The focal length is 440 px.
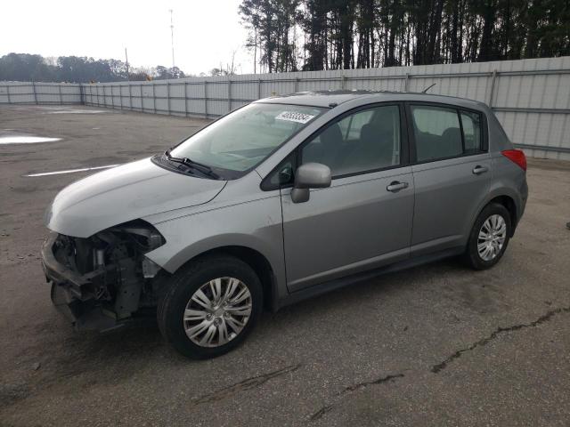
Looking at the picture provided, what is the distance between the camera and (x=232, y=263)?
9.23 ft

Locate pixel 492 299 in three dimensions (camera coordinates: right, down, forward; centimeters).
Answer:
(178, 73, 379)

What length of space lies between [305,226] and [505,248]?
2.57 metres

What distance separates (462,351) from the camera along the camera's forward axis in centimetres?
302

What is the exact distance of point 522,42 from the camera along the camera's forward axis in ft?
67.8

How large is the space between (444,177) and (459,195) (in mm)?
248

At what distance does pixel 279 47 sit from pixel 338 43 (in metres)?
11.2

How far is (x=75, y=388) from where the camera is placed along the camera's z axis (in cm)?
263

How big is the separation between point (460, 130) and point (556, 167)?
8265 millimetres

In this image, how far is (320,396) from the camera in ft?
8.40

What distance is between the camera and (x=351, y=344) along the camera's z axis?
3092mm

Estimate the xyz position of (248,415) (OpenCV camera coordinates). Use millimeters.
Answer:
(-200, 1096, 2402)

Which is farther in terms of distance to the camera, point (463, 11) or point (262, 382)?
point (463, 11)

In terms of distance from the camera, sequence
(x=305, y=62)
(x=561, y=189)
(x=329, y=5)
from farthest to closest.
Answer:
(x=305, y=62) > (x=329, y=5) > (x=561, y=189)

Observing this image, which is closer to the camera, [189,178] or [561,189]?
[189,178]

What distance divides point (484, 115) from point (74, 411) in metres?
4.11

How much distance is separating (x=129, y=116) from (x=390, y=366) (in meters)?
31.7

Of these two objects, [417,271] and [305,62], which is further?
[305,62]

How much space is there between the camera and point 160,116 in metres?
31.8

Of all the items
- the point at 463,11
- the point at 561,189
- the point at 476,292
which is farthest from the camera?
the point at 463,11

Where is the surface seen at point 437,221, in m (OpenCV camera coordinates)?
(1.32, 0.07, 3.84)

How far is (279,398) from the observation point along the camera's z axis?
8.33 feet

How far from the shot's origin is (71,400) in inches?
99.1
